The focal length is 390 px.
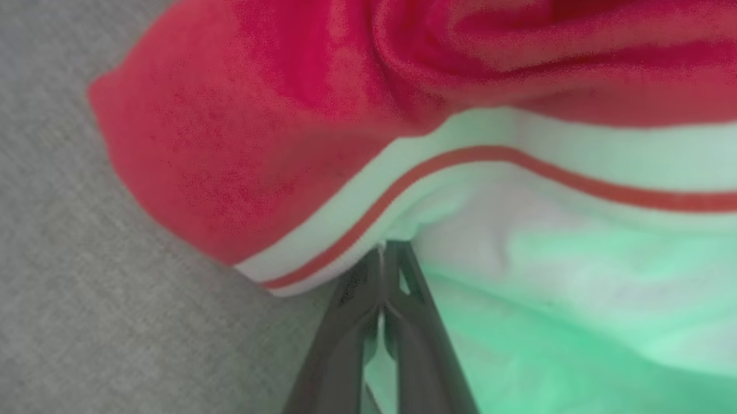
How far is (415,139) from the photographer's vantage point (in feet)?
0.245

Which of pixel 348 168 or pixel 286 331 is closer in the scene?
pixel 348 168

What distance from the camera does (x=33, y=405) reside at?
0.093 meters

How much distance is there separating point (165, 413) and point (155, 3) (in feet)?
0.315

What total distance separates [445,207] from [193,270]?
60mm

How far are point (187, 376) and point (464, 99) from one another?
0.292 ft

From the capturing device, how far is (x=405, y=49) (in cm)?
6.6

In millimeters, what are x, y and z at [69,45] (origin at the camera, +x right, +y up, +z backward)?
(-66, 36, -82)

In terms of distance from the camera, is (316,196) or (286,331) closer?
(316,196)

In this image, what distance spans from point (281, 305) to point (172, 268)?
0.087 ft

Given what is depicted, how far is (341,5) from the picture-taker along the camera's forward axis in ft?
0.209

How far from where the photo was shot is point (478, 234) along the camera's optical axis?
0.085 meters

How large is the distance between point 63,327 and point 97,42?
0.066 meters

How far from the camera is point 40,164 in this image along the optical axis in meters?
0.085

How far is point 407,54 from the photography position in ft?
0.215

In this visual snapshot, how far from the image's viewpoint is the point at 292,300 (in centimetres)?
9.5

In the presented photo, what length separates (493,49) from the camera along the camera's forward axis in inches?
2.45

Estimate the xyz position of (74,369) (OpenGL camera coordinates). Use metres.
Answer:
(-0.070, -0.038, -0.093)

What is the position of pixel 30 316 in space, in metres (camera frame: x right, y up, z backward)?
(-0.079, -0.026, -0.090)

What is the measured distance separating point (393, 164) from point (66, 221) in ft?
0.247
